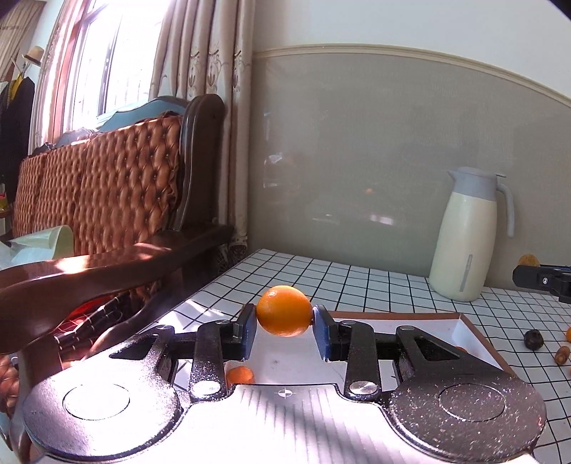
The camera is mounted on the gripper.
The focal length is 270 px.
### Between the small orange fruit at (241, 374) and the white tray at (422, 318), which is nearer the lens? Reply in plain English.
Between the white tray at (422, 318) and the small orange fruit at (241, 374), the one that comes first in depth is the small orange fruit.

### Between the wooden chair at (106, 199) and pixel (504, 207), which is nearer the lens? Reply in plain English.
Between pixel (504, 207) and the wooden chair at (106, 199), the one that comes first in depth is pixel (504, 207).

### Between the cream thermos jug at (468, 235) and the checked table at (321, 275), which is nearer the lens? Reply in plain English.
Between the checked table at (321, 275) and the cream thermos jug at (468, 235), the one that comes first in depth is the cream thermos jug.

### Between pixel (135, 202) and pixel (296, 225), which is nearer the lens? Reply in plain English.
Between pixel (296, 225) and pixel (135, 202), the one that comes first in depth is pixel (135, 202).

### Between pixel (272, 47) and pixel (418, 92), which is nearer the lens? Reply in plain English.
Between pixel (418, 92) and pixel (272, 47), the one that comes first in depth is pixel (418, 92).

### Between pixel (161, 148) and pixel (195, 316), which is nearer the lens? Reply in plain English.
Between pixel (195, 316) and pixel (161, 148), the one that comes first in depth is pixel (195, 316).

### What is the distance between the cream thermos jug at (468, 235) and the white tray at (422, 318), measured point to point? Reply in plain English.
A straight line from the cream thermos jug at (468, 235) to the white tray at (422, 318) would be 22.0 centimetres long.

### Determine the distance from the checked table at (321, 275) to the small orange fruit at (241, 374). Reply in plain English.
The straight-line distance between the checked table at (321, 275) and the small orange fruit at (241, 374) is 35.0 centimetres.

